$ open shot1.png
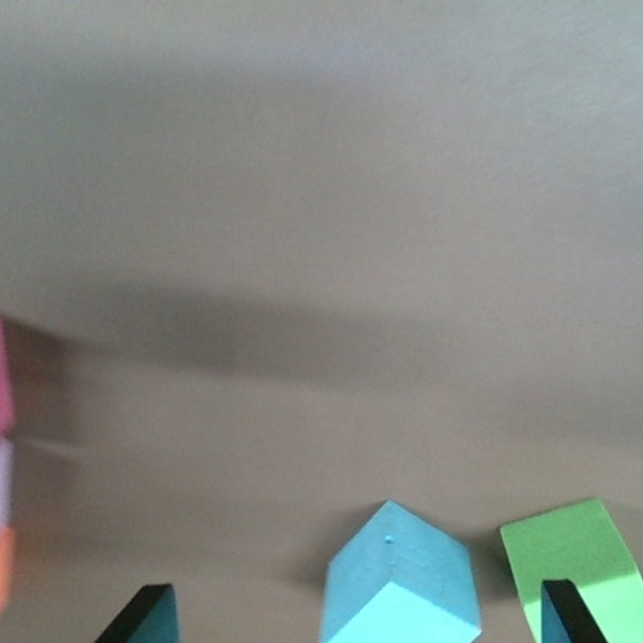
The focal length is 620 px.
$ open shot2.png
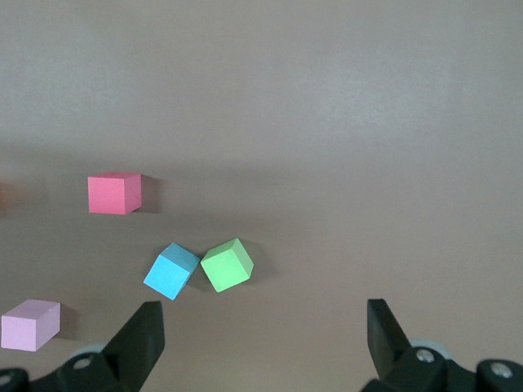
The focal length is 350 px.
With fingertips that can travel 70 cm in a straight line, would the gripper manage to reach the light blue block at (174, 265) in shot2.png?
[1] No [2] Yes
2
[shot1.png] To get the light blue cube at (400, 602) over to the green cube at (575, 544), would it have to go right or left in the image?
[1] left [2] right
2
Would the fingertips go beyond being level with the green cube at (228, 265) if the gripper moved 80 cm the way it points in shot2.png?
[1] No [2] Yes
2
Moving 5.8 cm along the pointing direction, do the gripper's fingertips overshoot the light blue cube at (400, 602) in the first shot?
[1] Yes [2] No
2
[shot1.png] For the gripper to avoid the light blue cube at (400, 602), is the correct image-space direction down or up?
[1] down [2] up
2
